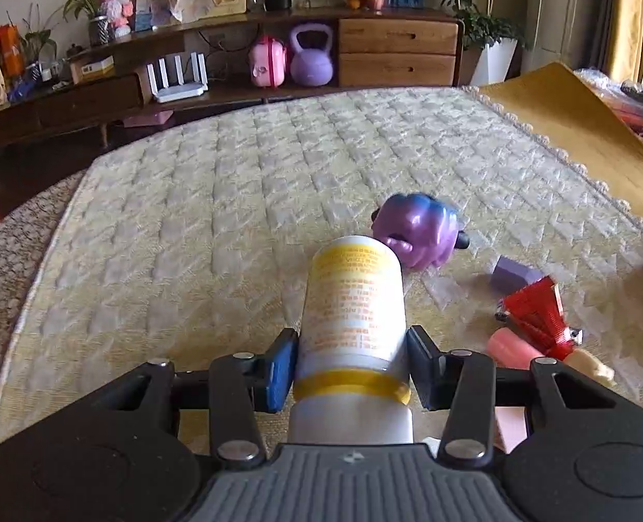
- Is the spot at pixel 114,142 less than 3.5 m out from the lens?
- Yep.
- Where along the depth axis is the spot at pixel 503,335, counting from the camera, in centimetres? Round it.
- 19 cm.
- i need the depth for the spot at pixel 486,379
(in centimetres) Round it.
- 8 cm.
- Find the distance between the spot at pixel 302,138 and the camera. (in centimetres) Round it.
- 40 cm.
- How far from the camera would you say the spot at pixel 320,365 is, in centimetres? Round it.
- 12 cm.
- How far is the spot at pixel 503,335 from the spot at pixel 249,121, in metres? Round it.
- 0.37 m.
